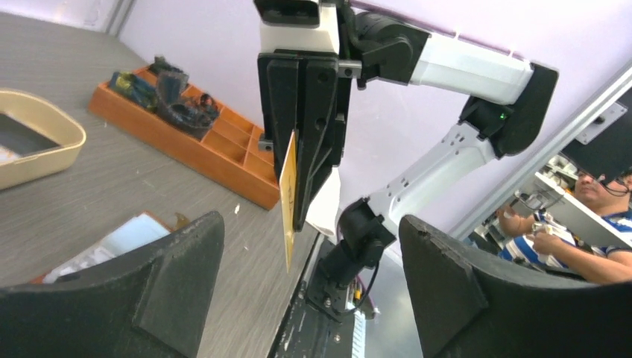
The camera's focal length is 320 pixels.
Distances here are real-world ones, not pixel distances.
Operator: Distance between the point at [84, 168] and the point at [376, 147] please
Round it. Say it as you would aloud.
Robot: Sixty-one centimetres.
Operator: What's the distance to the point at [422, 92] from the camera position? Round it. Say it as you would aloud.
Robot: Seventy-six centimetres.
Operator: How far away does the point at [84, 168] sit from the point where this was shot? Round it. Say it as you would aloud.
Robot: Forty-one centimetres.
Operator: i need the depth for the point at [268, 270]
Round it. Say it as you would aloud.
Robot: Forty-nine centimetres.
